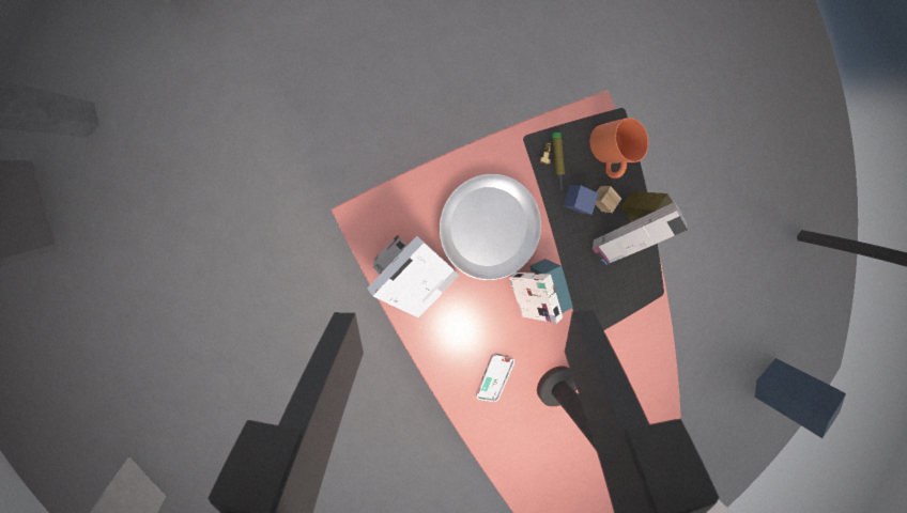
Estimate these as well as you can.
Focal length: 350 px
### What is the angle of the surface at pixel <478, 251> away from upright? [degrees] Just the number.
90

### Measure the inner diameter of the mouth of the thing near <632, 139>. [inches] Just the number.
2.9

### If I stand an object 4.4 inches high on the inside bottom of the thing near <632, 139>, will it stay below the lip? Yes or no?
no

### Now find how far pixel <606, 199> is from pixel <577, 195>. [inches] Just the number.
2.6

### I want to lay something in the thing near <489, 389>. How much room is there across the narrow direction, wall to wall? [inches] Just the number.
1.7

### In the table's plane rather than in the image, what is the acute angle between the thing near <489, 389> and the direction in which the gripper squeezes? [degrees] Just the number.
70

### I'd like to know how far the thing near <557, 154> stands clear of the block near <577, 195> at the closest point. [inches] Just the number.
0.6

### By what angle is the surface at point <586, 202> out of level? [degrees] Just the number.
0

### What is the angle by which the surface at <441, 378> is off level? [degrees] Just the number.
0

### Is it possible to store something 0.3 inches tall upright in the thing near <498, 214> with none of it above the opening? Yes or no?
yes

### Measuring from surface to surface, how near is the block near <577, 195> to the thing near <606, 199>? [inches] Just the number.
0.5

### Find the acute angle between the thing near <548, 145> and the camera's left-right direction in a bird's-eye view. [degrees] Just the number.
77

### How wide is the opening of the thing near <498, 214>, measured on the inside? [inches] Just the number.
6.8

